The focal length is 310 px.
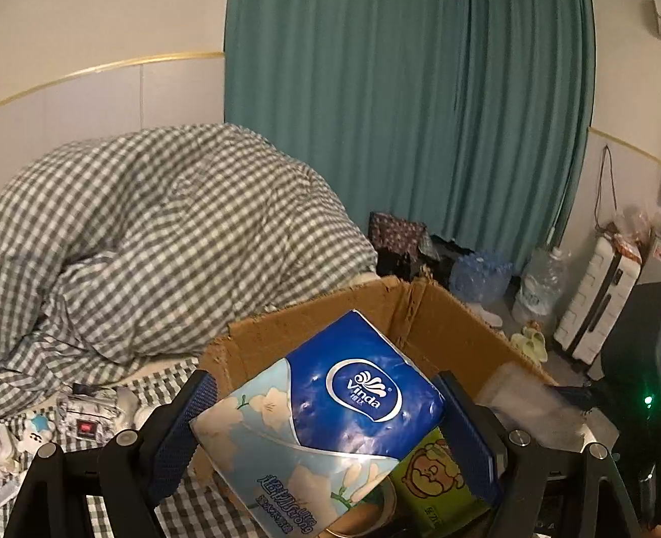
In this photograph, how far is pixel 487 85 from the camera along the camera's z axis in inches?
65.02

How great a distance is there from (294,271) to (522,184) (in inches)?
74.42

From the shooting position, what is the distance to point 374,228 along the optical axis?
2.004 meters

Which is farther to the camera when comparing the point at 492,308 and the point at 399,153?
the point at 399,153

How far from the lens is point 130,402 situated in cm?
32.4

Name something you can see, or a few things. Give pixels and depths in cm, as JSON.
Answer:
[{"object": "green snack pack", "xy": [435, 481], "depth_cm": 24.7}, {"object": "blue Vinda tissue pack", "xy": [328, 415], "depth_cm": 8.5}, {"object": "teal curtain", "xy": [410, 96], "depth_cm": 165.6}, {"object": "bunched duvet", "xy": [142, 248], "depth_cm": 35.4}, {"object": "open cardboard box", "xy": [440, 313], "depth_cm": 35.6}]

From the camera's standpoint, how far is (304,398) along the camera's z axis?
8.7 centimetres

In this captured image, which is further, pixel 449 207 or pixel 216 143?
pixel 449 207

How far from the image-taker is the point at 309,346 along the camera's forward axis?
0.331 feet

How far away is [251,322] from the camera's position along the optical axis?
29.5 centimetres

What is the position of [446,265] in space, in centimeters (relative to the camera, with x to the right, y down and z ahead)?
(78.2, -2.8, 199.5)

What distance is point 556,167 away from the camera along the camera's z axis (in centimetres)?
149.5

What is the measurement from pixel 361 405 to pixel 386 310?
1.043 feet

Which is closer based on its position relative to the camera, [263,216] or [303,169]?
[263,216]

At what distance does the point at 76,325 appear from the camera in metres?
0.318

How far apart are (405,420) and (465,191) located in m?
2.346

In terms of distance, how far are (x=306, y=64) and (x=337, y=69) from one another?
0.190 metres

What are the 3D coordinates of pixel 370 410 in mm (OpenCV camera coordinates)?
(12, 43, 87)
